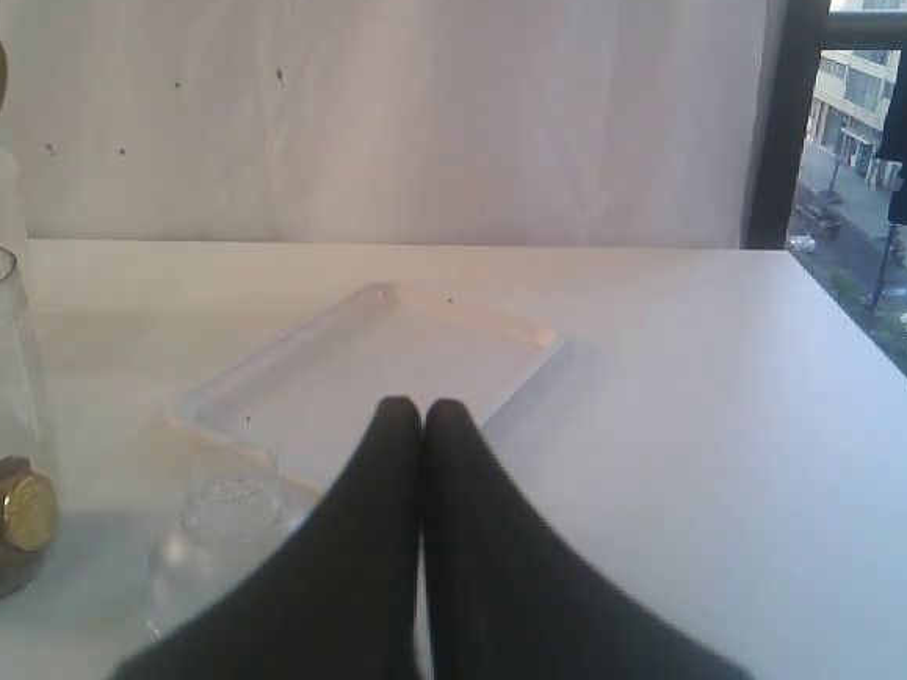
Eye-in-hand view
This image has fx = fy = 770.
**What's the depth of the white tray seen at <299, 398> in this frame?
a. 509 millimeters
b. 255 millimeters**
a

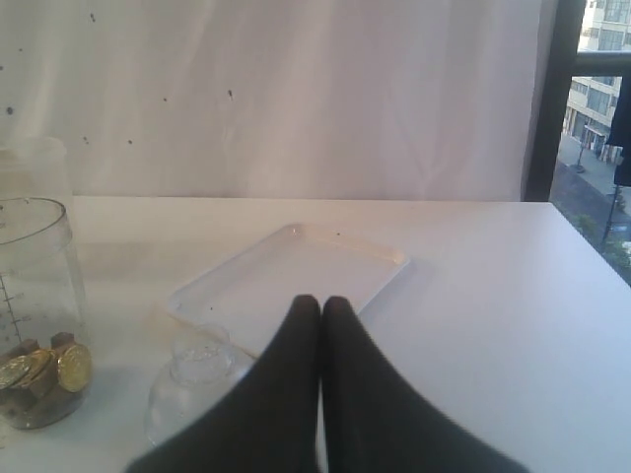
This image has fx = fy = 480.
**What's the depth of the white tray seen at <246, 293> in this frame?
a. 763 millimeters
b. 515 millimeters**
b

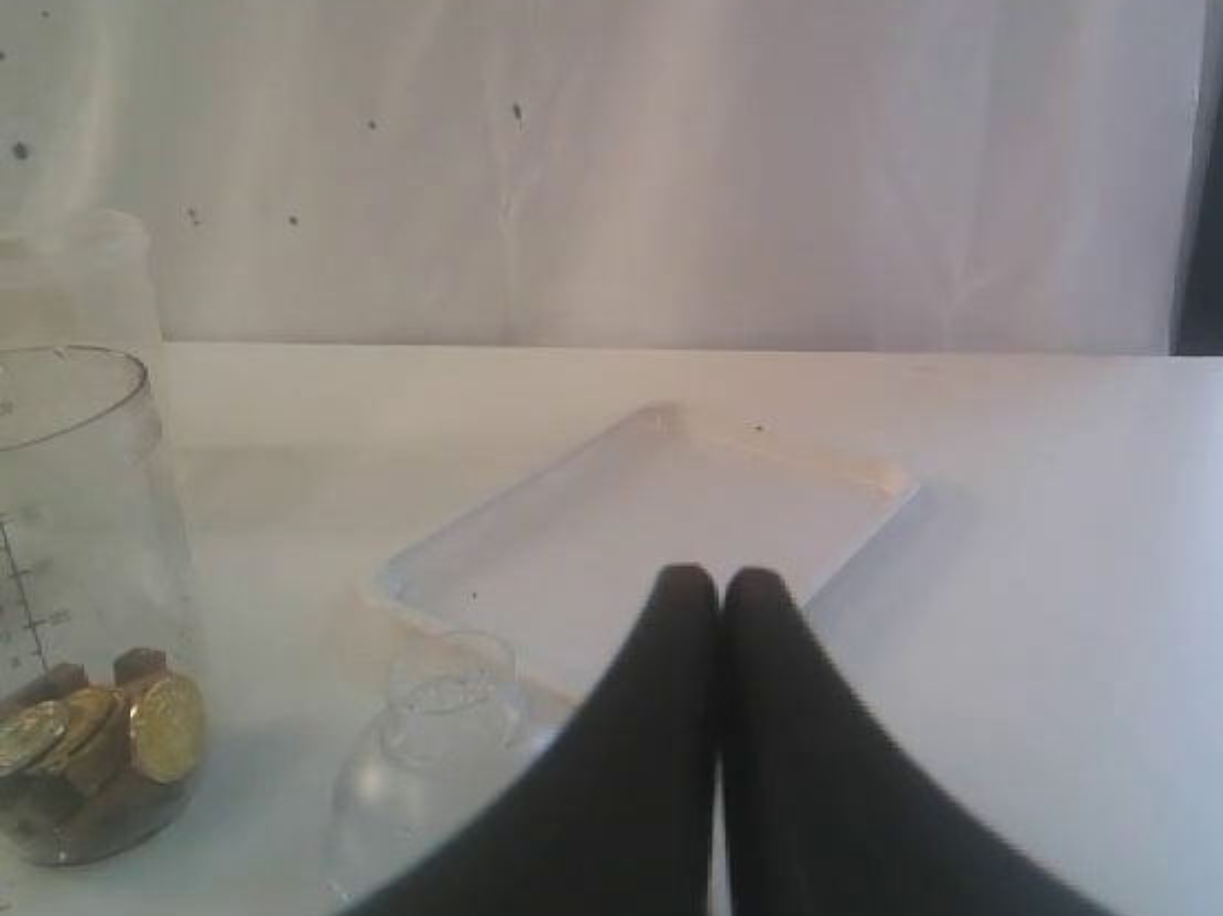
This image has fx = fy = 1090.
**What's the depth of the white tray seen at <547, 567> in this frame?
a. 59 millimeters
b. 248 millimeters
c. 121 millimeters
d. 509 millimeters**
d

